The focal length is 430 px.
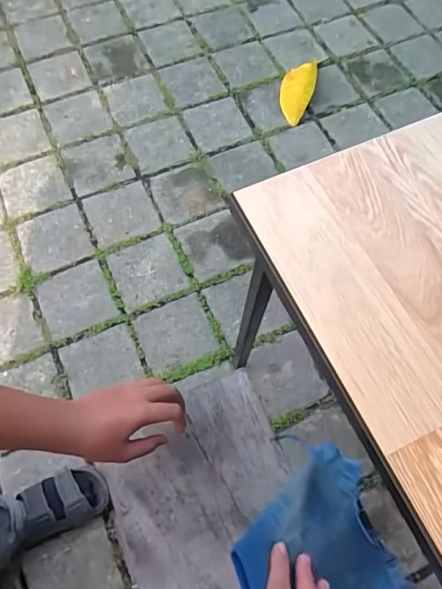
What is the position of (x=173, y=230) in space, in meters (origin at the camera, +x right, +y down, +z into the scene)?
(-0.146, -0.198, 1.332)

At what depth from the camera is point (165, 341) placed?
3.940 feet

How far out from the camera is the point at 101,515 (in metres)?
1.023

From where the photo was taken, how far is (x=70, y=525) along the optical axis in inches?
39.81

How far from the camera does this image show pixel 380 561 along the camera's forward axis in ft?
1.436

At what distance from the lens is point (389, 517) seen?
1019 mm

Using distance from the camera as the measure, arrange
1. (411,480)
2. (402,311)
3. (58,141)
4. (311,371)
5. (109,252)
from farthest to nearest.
(58,141) → (109,252) → (311,371) → (402,311) → (411,480)

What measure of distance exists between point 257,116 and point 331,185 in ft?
3.809

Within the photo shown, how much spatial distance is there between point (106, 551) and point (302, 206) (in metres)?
0.941

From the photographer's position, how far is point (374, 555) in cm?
43.7

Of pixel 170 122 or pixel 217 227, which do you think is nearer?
pixel 217 227

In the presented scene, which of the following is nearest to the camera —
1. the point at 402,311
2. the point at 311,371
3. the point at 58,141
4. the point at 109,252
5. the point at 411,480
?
the point at 411,480

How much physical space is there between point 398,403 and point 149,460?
36.7 cm

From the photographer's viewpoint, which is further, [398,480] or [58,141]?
[58,141]

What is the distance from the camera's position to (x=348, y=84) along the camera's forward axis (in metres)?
1.616

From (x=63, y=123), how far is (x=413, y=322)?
1441 mm

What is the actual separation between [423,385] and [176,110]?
140.4cm

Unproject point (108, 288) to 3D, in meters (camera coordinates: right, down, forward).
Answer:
(-0.328, -0.019, 1.258)

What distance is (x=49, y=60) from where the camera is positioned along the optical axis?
1632 millimetres

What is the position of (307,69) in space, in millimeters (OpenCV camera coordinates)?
(322, -838, 1611)

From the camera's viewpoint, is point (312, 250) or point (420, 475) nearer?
point (420, 475)

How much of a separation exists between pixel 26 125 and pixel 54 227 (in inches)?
18.27

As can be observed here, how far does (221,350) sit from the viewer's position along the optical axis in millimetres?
1172
